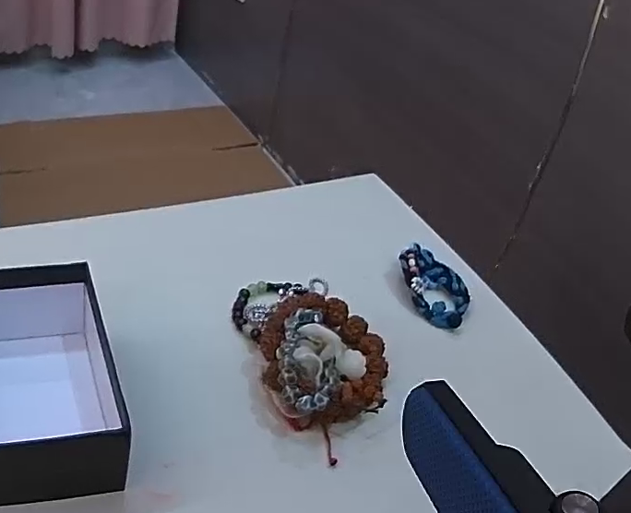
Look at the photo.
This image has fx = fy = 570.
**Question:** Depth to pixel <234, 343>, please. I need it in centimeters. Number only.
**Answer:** 36.0

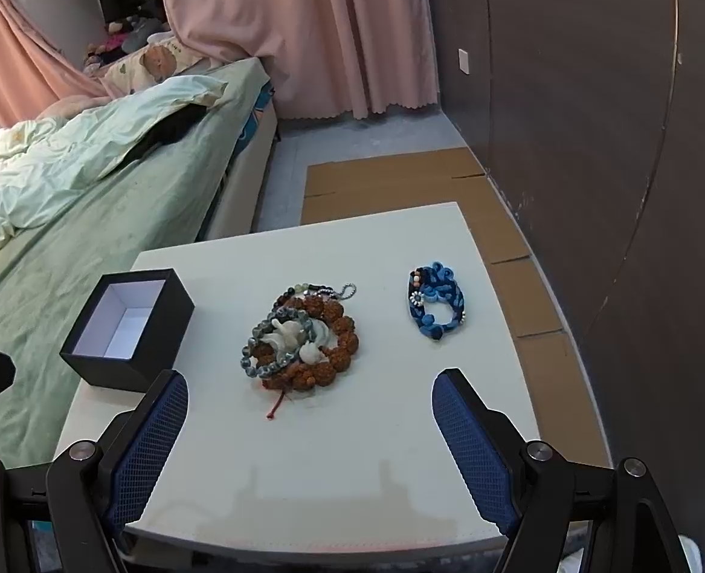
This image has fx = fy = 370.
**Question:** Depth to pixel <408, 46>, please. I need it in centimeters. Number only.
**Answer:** 139.4

